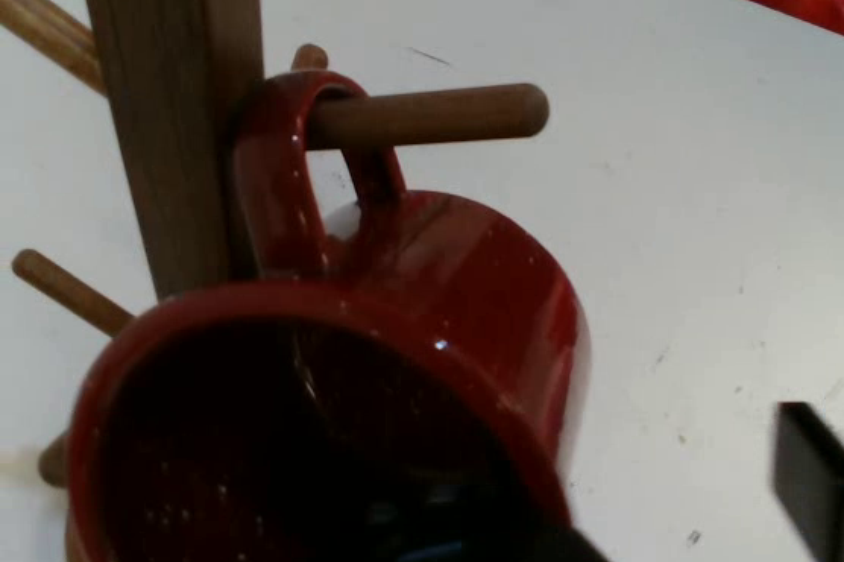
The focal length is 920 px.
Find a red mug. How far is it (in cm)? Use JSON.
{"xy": [419, 328], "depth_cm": 15.4}
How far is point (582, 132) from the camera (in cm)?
56.2
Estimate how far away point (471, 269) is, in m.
0.189
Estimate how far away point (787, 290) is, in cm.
52.2
